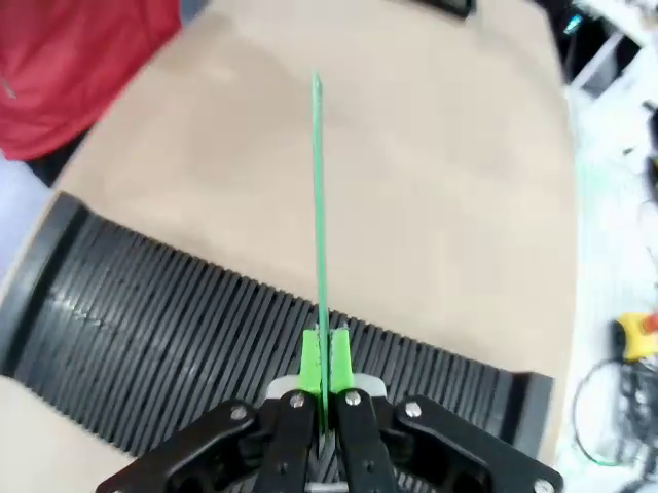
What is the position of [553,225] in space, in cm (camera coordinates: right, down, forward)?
(27.7, -3.3, 40.0)

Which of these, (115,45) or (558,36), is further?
(558,36)

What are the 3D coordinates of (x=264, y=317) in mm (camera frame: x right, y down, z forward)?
(-51, 53, 292)

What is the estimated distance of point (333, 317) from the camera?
11.80 inches

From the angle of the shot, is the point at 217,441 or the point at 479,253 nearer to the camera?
the point at 217,441

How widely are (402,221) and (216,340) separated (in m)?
0.211

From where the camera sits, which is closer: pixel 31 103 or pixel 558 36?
pixel 31 103

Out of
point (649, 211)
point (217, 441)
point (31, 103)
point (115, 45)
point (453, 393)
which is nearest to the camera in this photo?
point (217, 441)

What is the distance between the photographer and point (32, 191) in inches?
45.72

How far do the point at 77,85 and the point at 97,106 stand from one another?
0.164 ft

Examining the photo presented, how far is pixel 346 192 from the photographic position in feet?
1.221

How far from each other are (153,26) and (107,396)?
477 mm

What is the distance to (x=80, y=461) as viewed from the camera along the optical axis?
234 mm

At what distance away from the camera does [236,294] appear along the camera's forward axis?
0.295m

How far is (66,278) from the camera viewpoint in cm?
27.3

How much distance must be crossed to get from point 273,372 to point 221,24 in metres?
0.479

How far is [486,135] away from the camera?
438 millimetres

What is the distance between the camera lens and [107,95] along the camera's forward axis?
0.423m

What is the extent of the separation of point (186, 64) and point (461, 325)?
0.450 metres

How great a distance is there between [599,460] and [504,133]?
20.85 inches

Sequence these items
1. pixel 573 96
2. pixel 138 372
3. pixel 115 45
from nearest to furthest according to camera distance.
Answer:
pixel 138 372 → pixel 115 45 → pixel 573 96

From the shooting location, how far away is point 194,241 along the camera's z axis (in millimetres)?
330

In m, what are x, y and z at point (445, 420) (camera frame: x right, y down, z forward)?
(0.033, 0.048, 0.095)
